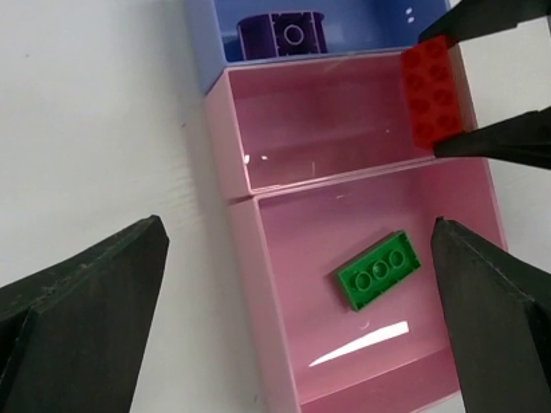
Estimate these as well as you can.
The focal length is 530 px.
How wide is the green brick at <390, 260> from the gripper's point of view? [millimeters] 34 millimeters.
